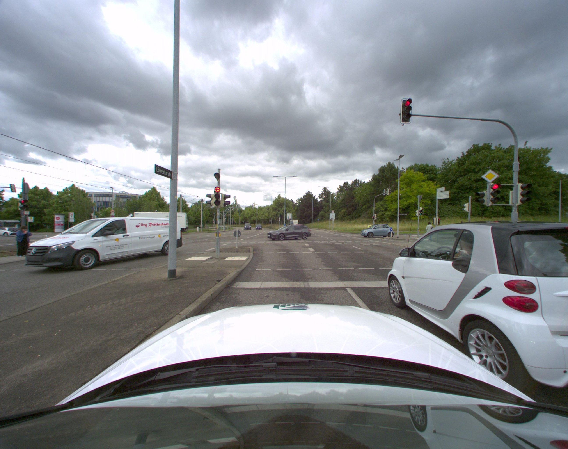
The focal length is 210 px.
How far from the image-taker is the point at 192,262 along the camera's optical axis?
27.7 ft

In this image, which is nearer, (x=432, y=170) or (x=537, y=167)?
(x=537, y=167)

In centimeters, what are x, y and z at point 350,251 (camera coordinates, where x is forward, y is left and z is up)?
(1136, -336, -150)

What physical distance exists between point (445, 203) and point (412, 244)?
184ft

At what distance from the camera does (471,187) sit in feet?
148

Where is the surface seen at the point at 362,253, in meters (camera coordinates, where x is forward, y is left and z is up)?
(10.40, -3.66, -1.48)

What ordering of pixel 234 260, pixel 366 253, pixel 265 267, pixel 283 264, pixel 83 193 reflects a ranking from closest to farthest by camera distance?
1. pixel 265 267
2. pixel 283 264
3. pixel 234 260
4. pixel 366 253
5. pixel 83 193

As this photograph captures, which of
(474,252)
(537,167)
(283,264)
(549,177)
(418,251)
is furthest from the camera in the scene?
(549,177)

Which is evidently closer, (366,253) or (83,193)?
(366,253)

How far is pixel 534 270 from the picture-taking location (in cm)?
197

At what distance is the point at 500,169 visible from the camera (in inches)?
1634

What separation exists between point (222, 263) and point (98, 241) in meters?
4.55

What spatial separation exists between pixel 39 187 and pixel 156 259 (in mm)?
76304

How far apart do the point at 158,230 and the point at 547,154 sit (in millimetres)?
62683

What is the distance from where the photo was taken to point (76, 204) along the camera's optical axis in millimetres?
46243

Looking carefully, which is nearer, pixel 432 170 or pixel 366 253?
pixel 366 253

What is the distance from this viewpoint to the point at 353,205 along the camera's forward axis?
73480 mm

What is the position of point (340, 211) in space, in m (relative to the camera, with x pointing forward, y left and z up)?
(77.80, -19.22, 4.08)

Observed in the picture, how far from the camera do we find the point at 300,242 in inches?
693

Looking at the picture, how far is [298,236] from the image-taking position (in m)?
21.4

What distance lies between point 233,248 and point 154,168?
771cm

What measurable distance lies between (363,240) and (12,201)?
274 feet

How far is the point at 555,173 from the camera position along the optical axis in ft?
152
